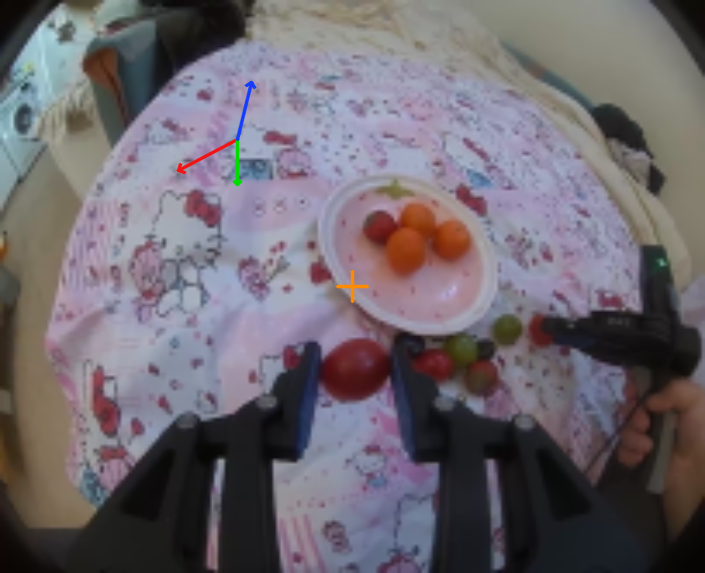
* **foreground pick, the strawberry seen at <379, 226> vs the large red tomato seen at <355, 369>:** The large red tomato.
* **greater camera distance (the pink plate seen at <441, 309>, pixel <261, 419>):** The pink plate seen at <441, 309>.
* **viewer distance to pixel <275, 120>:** 33 centimeters.
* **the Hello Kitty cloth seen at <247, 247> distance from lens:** 24 centimeters.
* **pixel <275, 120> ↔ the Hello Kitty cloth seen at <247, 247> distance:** 22 centimeters.
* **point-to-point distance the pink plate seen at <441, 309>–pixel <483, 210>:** 16 centimeters.
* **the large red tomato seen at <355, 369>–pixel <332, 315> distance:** 11 centimeters.
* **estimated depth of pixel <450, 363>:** 22 centimeters.
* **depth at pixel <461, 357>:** 22 centimeters.
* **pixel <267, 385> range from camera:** 18 centimeters.
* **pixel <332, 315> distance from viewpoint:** 22 centimeters.
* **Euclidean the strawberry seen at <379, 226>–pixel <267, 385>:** 18 centimeters.
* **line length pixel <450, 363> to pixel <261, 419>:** 19 centimeters.
